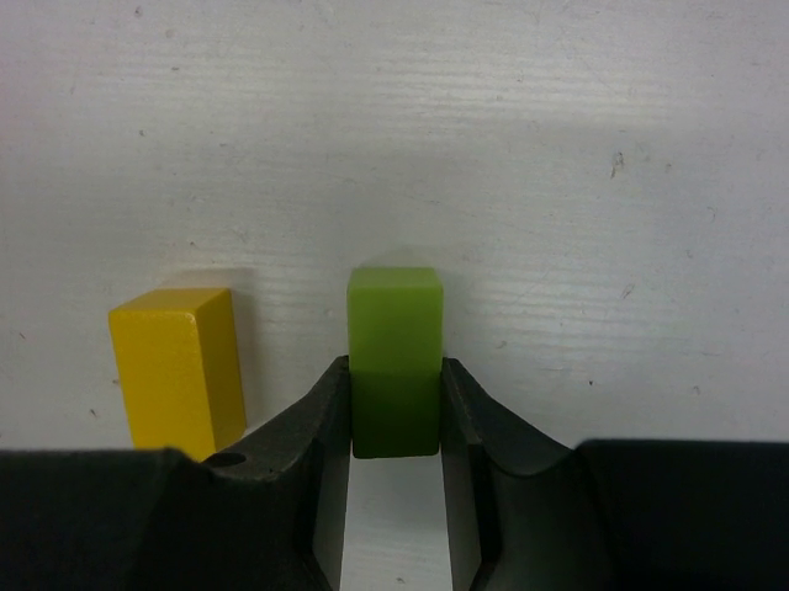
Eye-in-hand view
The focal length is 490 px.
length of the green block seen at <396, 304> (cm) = 5.1
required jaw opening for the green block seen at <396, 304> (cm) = 2.4
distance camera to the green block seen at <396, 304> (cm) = 12.0
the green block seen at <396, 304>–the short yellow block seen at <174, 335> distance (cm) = 5.9
